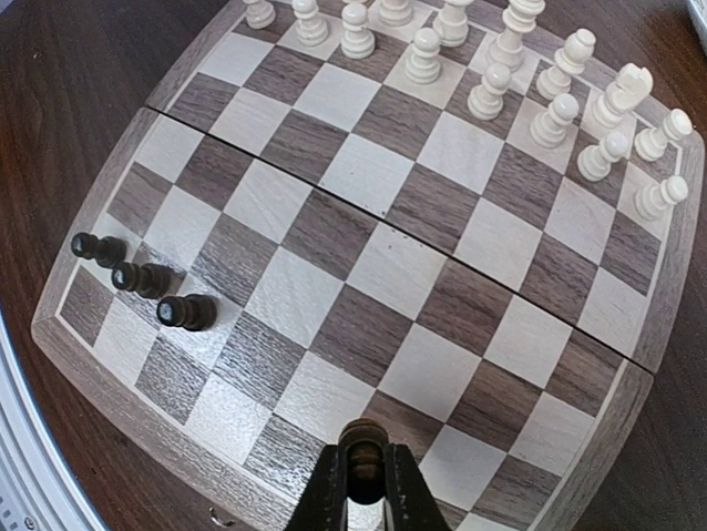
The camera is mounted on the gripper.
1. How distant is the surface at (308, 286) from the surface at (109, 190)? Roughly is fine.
12 centimetres.
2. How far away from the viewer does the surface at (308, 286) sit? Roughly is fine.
15 centimetres.
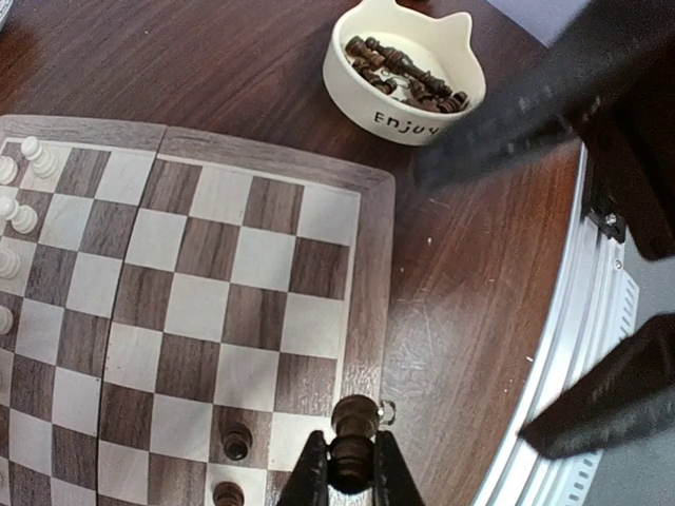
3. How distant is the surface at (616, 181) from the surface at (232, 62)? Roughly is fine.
26 centimetres.
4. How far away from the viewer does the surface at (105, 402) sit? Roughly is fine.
14 centimetres.
